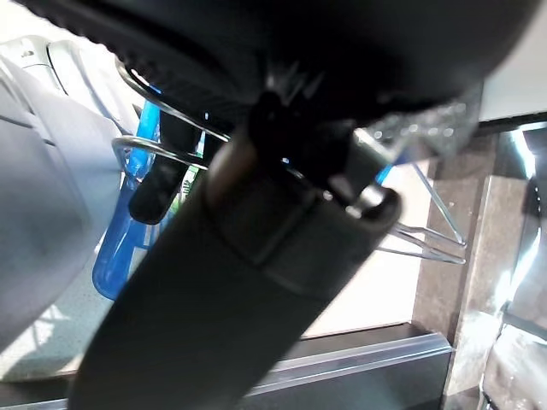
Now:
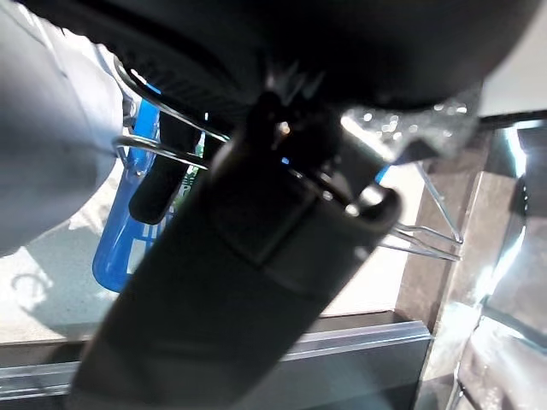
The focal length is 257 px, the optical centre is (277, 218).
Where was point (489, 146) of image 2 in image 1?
[496, 149]
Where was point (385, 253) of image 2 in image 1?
[398, 263]
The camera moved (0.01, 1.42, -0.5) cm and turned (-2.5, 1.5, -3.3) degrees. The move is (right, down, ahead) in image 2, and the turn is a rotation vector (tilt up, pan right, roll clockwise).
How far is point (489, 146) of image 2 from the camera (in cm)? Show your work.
Same point in image 1: (496, 149)
Lens distortion: small
Without the rotation = (496, 149) rotated by (2.5, -1.5, 3.3) degrees = (491, 151)
Shift in y = 151 − 146 = 5 px, too small to triangulate
Depth ≈ 61.8 cm
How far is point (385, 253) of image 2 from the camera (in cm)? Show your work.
Same point in image 1: (398, 263)
Lens distortion: small
Without the rotation = (398, 263) rotated by (2.5, -1.5, 3.3) degrees = (387, 258)
Shift in y = 258 − 253 = 5 px, too small to triangulate
Depth ≈ 78.8 cm
